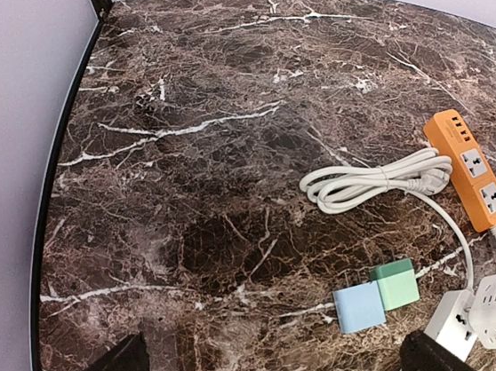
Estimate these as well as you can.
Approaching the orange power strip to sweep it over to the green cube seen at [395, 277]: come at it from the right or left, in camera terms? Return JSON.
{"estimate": "right"}
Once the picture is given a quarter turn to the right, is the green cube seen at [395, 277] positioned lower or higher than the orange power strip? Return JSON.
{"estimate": "higher"}
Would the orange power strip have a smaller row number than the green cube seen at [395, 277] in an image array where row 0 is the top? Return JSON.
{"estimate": "yes"}
